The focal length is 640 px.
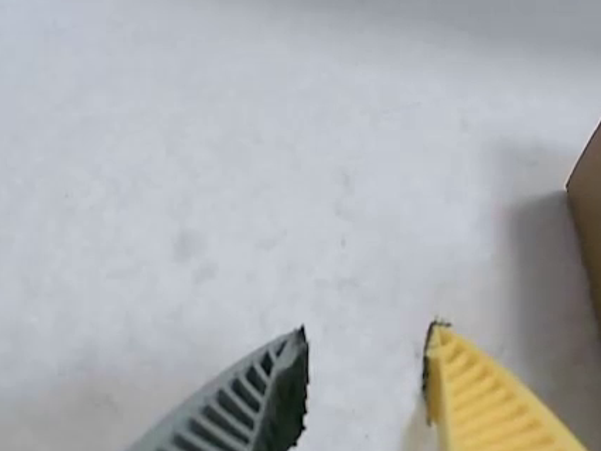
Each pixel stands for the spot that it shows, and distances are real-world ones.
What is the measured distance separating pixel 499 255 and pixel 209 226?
10.6 cm

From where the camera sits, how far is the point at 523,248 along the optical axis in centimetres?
23.7

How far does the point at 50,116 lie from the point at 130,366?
0.10 m

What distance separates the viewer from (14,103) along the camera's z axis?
24.0 centimetres

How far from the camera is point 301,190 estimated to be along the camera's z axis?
0.24 meters

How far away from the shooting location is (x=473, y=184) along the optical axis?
0.823 feet

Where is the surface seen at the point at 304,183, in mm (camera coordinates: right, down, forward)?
(2, -16, 239)

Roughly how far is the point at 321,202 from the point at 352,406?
0.247 feet

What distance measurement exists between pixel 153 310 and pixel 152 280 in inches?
0.41

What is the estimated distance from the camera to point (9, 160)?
0.23m

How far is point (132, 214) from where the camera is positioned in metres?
0.22

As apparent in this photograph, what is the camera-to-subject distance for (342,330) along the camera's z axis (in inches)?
8.18

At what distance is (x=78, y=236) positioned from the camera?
213 millimetres

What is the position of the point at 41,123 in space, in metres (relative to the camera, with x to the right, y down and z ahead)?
(-0.092, -0.036, 0.236)

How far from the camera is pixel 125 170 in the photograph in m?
0.23

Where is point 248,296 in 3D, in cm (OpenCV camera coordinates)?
(-1.7, 2.3, 21.0)

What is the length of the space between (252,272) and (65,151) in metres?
0.08
